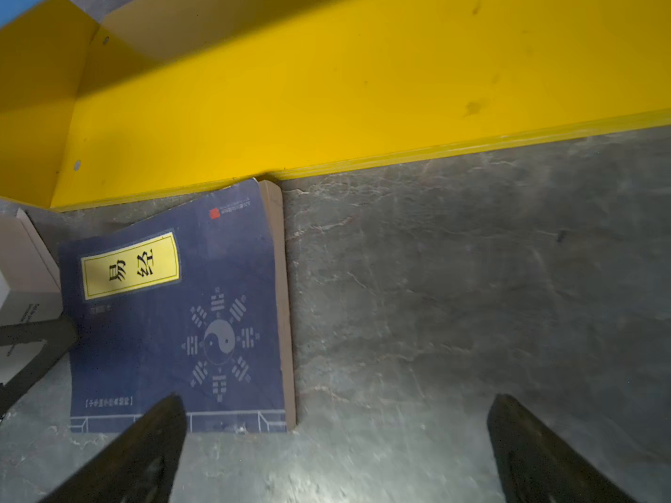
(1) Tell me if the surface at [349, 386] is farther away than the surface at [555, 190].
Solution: Yes
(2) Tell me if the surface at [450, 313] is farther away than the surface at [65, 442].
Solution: No
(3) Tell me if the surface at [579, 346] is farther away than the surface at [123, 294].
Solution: No
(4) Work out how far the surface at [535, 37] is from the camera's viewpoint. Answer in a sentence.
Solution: Its depth is about 14.3 cm.
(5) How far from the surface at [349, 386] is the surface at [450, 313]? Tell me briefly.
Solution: 6.2 cm or so.
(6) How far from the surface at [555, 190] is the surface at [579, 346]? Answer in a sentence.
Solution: The distance is about 6.3 cm.
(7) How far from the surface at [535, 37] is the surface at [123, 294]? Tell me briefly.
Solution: Best guess: 28.9 cm.
